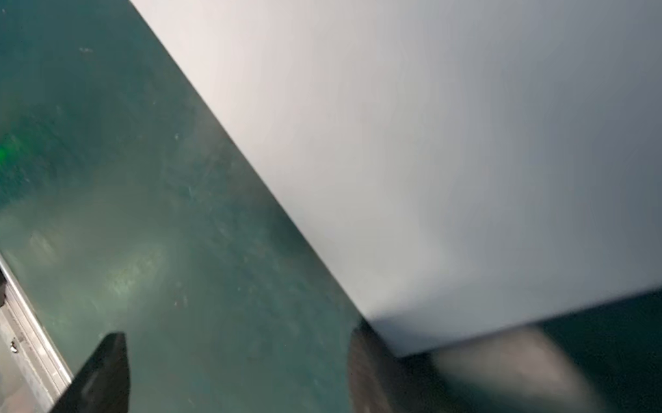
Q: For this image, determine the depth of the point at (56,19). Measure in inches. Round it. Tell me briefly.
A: It's about 5 inches away.
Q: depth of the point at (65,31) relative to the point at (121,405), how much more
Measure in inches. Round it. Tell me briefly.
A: The point at (65,31) is farther by 1 inch.
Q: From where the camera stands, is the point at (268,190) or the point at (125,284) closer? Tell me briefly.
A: Going with the point at (268,190).
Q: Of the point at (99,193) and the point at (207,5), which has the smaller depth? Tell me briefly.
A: The point at (207,5), it seems.
